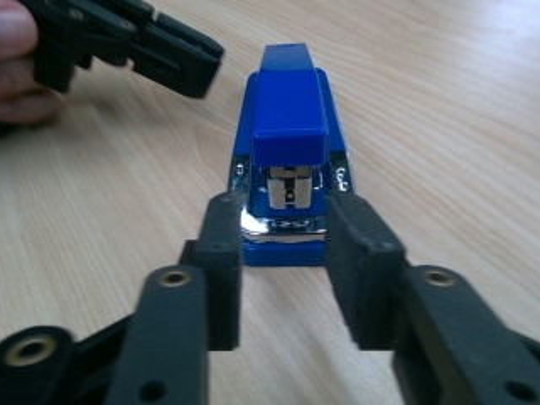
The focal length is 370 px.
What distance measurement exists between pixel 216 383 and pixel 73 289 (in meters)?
0.073

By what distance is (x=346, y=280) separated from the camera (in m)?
0.084

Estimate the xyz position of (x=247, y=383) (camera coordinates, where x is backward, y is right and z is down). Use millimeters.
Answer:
(-121, -8, 60)

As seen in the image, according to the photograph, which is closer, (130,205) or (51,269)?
(51,269)

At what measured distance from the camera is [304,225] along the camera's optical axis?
0.145 meters

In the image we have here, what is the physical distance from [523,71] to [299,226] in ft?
0.625

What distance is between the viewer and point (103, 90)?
9.71 inches

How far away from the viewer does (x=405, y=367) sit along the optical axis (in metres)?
0.071

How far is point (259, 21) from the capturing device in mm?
300

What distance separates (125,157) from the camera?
0.199 m

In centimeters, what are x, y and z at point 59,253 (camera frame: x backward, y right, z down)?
(-16.0, -9.4, 2.3)

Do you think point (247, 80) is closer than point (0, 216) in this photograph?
No

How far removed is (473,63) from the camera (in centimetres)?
23.9

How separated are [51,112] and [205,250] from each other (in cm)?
19.8

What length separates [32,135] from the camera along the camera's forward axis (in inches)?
8.57

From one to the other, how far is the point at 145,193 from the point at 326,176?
0.089 meters

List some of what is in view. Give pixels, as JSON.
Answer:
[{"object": "stapler", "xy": [287, 108]}]

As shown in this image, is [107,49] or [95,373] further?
[107,49]
